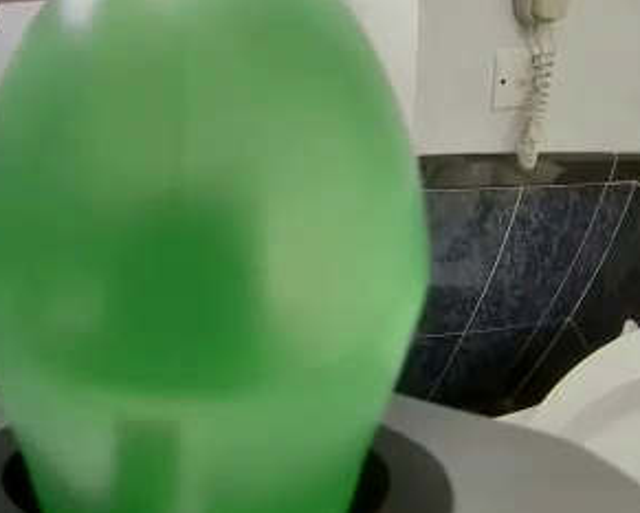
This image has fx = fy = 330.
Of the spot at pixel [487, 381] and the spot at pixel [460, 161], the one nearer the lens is the spot at pixel [460, 161].
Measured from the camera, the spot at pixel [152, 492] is 48 mm away.
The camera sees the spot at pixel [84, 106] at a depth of 36 mm.
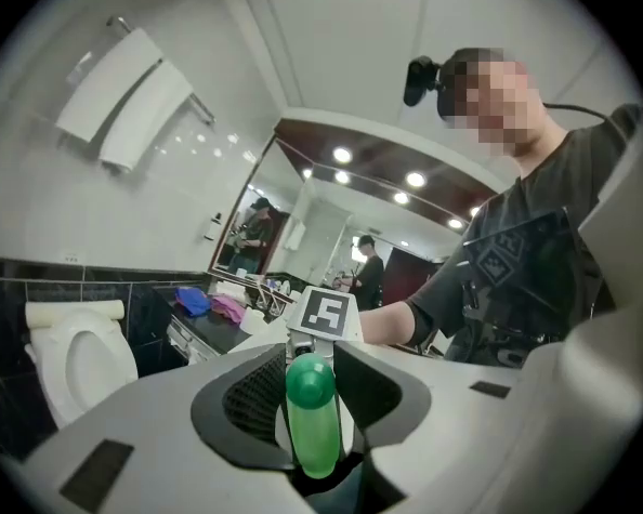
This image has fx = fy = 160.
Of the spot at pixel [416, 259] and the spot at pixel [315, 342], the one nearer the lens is the spot at pixel [315, 342].
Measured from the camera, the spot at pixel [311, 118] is 912 mm away.
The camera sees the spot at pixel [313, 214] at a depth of 2550 mm.
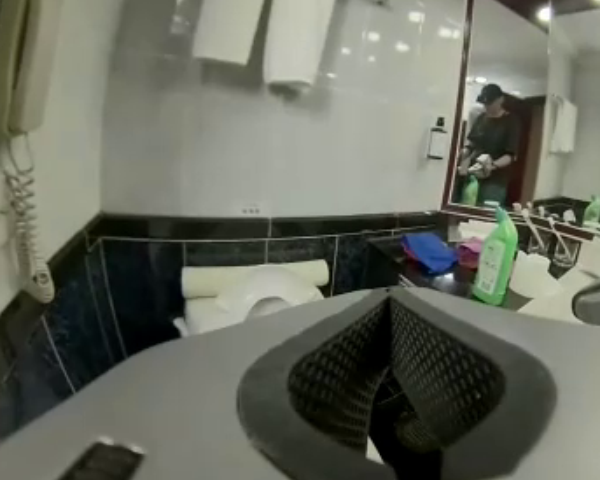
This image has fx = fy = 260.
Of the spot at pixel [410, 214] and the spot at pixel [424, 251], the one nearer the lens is the spot at pixel [424, 251].
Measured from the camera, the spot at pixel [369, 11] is 619 mm away.
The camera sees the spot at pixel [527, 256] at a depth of 559 mm.
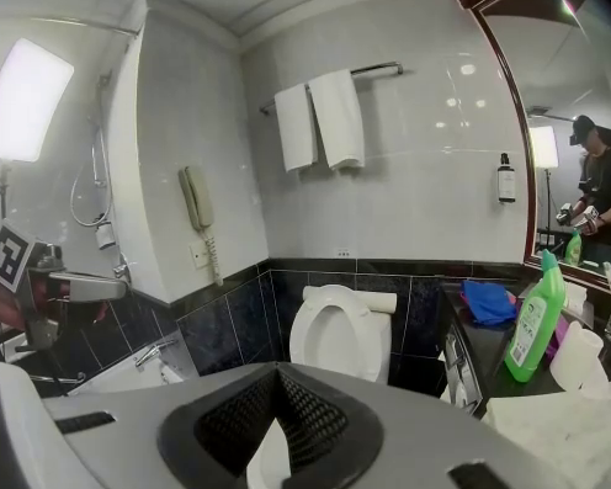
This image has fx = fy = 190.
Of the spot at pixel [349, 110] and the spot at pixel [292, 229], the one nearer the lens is the spot at pixel [349, 110].
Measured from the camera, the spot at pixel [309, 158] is 706 mm away.
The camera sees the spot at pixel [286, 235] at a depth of 930 mm.
